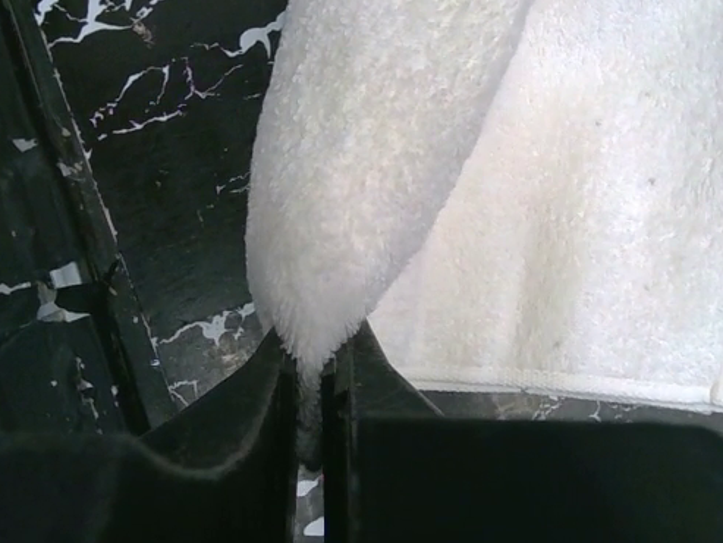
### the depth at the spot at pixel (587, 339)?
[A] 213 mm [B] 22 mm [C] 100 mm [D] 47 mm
A

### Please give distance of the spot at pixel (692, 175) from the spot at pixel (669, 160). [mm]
9 mm

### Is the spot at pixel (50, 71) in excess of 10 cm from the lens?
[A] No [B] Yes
B

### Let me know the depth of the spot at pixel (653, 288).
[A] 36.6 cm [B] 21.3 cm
B

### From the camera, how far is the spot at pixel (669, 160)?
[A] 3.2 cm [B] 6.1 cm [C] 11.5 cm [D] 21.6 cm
D

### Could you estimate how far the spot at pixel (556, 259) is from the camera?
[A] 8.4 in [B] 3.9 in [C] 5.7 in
A

